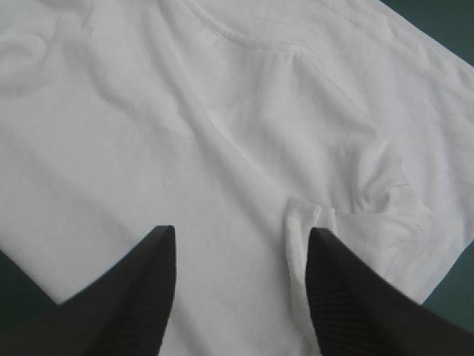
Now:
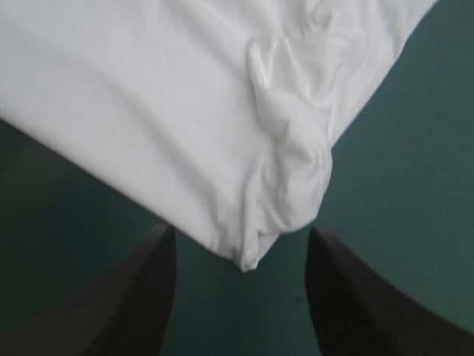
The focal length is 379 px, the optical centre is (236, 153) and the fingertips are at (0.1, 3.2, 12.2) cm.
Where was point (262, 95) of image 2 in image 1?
[298, 292]
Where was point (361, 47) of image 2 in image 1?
[424, 234]
